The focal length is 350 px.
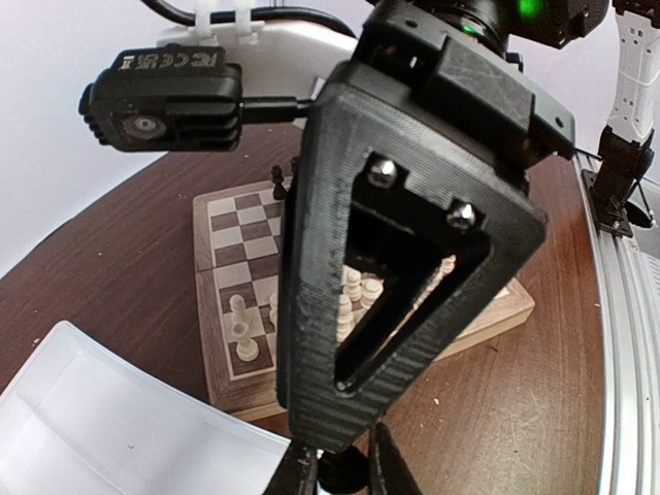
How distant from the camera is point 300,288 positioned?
2.77 inches

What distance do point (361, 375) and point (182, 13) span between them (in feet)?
0.374

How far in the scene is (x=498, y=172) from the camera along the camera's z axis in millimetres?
74

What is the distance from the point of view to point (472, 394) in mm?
248

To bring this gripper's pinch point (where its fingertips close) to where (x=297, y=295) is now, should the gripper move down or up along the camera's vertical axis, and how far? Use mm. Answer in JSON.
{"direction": "up", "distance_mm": 45}

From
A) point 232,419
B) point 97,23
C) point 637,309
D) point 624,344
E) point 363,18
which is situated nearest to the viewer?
point 232,419

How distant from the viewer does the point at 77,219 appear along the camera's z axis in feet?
1.388

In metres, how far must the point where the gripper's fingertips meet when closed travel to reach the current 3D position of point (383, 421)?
0.160

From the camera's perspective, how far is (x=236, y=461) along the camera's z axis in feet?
0.677

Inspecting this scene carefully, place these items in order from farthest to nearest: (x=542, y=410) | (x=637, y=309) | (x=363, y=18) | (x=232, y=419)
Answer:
(x=363, y=18) → (x=637, y=309) → (x=542, y=410) → (x=232, y=419)

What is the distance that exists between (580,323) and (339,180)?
34.6 centimetres

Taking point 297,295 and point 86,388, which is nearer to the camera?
point 297,295

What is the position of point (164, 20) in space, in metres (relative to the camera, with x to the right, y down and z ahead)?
(-0.312, -0.423, 0.466)

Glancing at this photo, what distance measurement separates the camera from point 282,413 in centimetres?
23.8

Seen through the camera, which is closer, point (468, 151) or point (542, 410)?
point (468, 151)

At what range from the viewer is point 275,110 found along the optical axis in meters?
0.105

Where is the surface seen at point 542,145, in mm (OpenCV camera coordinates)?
(53, -29, 77)

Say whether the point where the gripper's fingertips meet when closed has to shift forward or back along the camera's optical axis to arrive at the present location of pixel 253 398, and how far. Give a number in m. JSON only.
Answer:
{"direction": "forward", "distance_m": 0.130}

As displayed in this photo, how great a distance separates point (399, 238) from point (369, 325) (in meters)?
0.025

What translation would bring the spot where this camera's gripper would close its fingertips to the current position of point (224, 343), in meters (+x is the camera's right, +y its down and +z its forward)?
(-0.091, 0.014, 0.162)

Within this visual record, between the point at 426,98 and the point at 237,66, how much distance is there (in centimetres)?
6.2

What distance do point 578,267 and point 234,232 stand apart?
402 millimetres

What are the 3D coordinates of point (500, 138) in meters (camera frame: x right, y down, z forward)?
(0.038, -0.028, 0.072)

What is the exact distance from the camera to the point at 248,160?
53.1cm

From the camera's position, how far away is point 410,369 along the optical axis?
0.076 metres

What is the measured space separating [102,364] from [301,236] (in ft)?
0.951

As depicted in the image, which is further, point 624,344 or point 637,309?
point 637,309
